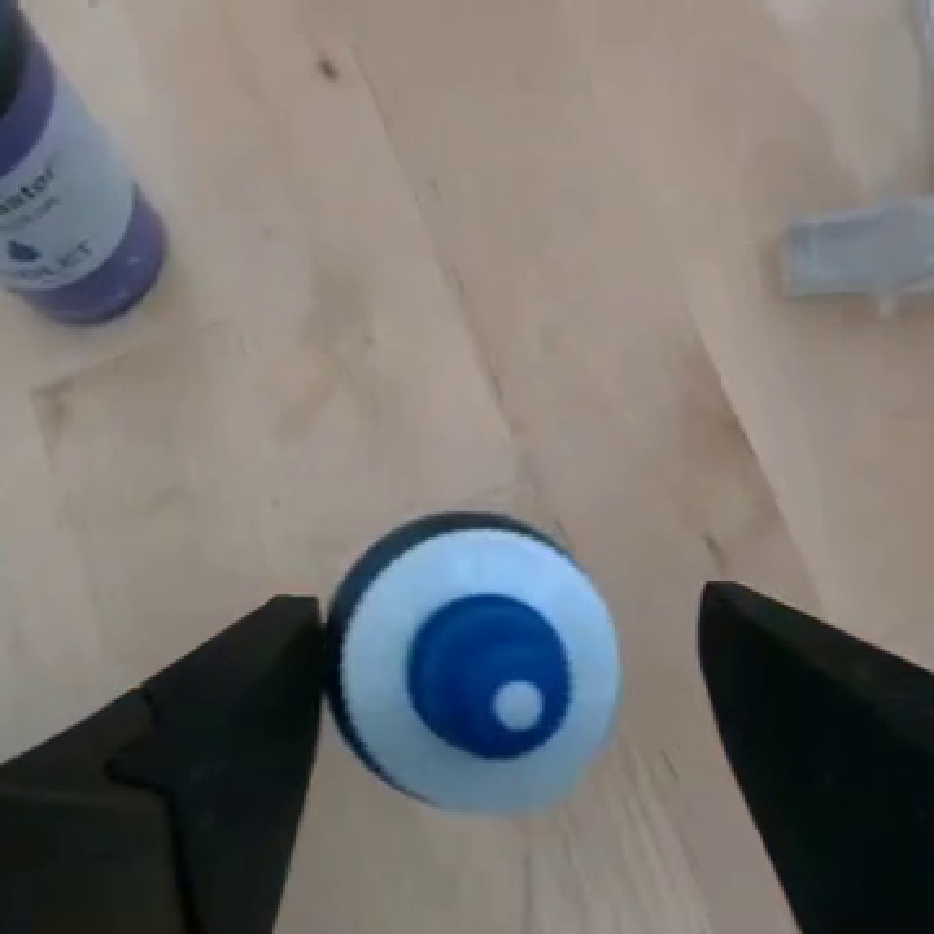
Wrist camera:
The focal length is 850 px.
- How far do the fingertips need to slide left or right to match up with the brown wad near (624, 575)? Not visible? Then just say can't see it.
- can't see it
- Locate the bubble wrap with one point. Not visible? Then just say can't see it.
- can't see it
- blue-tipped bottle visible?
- yes
